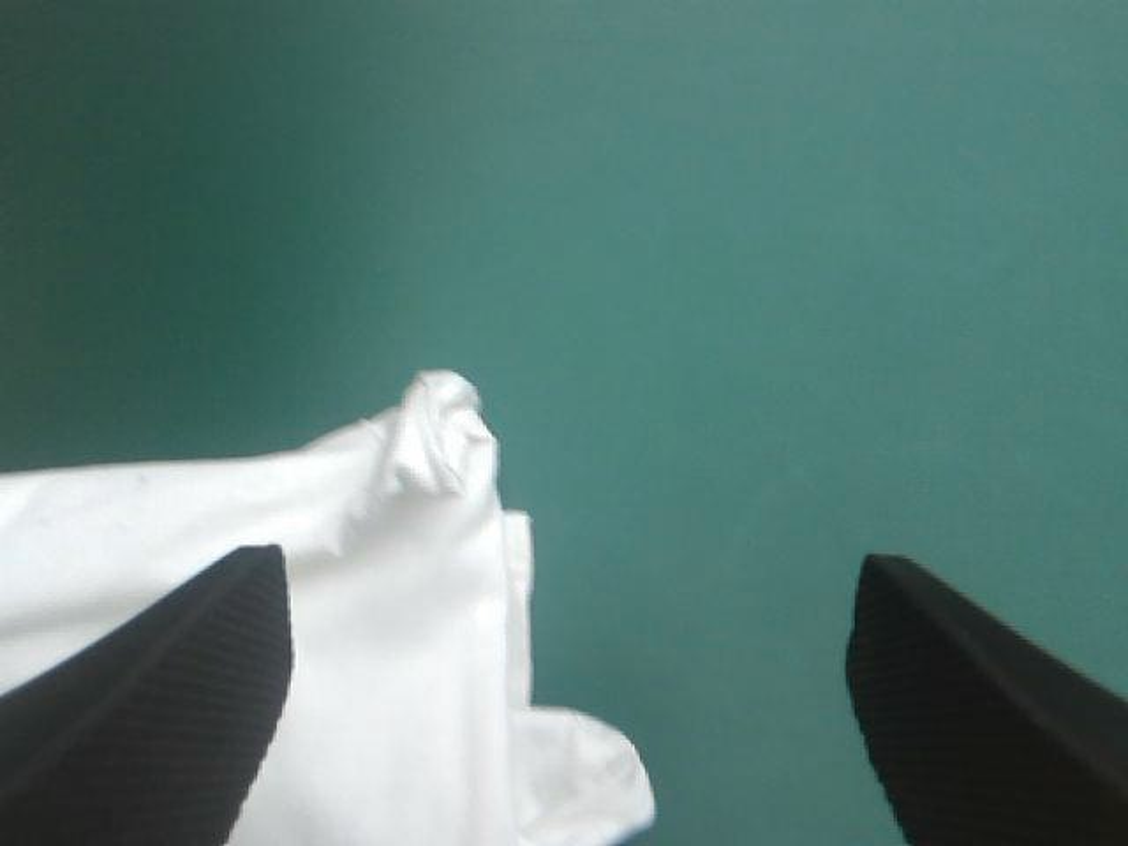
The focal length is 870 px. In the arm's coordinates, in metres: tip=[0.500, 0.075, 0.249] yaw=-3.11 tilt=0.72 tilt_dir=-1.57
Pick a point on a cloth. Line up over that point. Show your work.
Cloth: at (413, 741)
Where the gripper would land: (547, 667)
Gap right in the picture: about -0.040 m
Gap up in the picture: about -0.022 m
Picture right, in the arm's axes = (cos(yaw), sin(yaw)) = (cos(-3.11), sin(-3.11)) = (-1.000, -0.032)
Picture up, in the arm's axes = (-sin(yaw), cos(yaw)) = (0.032, -1.000)
Move = gap right * picture right + gap up * picture up = -0.040 * (-1.000, -0.032) + (-0.022) * (0.032, -1.000) = (0.039, 0.023) m
Target = tip + move = (0.500, 0.075) + (0.039, 0.023) = (0.539, 0.098) m
Distance to move = sqrt(0.039^2 + 0.023^2) = 0.045 m
Lined up before the move (within 0.02 m)? 0.045 >= 0.02, so no
